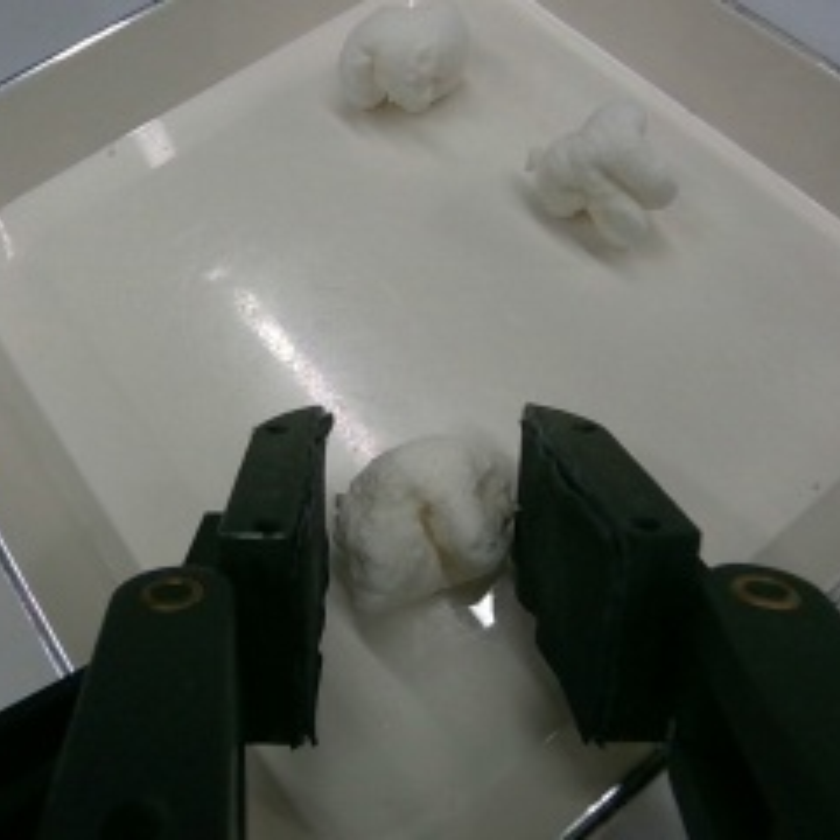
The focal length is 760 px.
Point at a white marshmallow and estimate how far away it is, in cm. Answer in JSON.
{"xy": [404, 50], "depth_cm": 13.5}
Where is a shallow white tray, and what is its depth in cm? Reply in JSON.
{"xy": [176, 253], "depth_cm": 14.0}
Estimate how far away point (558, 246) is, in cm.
13.4
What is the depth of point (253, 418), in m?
0.12
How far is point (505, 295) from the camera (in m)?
0.13
